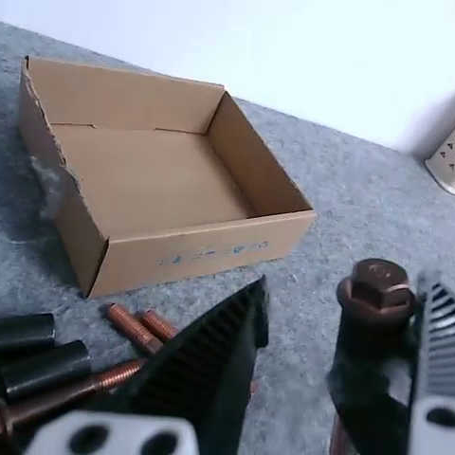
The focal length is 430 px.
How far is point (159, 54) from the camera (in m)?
0.424
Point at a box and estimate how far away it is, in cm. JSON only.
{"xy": [174, 193], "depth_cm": 32.2}
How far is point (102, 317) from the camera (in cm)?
23.0
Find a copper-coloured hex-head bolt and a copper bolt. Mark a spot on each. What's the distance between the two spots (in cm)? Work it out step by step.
Copper-coloured hex-head bolt: pixel (377, 296), depth ~ 11.4 cm
Copper bolt: pixel (4, 417), depth ~ 16.8 cm
Gap in the image plane ~ 14.8 cm
Depth gap = 16.8 - 11.4 = 5.4 cm
Straight-line distance = sqrt(gap in the image plane**2 + depth gap**2) = sqrt(14.8**2 + 5.4**2) = 15.8 cm
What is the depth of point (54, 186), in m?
0.242
